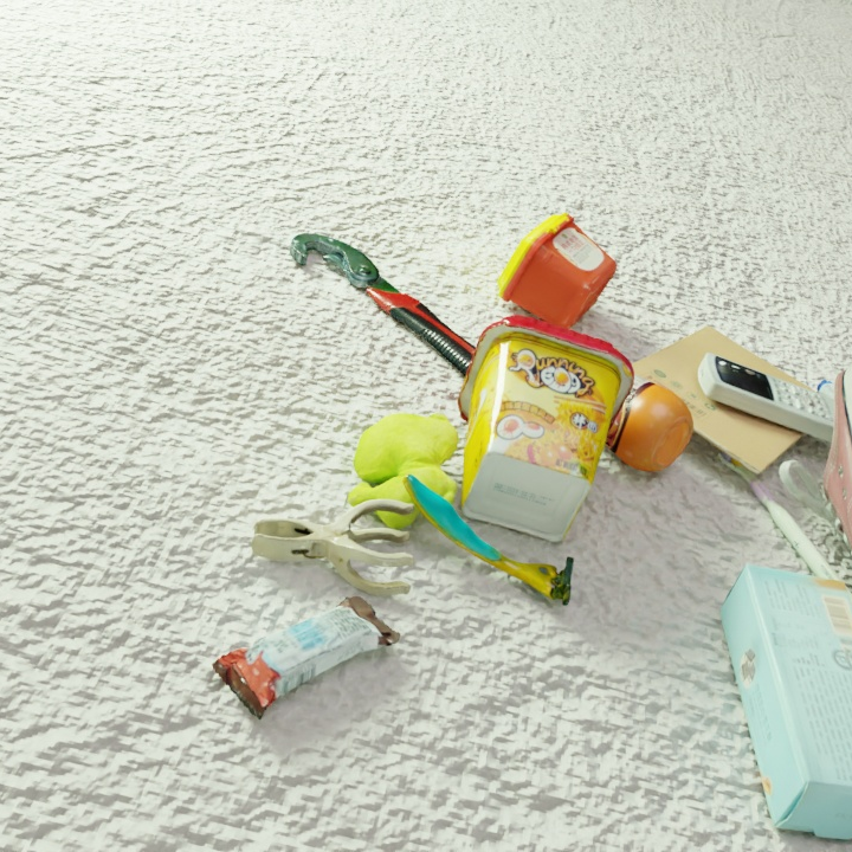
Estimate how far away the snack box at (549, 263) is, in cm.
98.5
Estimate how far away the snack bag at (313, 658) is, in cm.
60.9
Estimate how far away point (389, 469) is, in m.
0.732
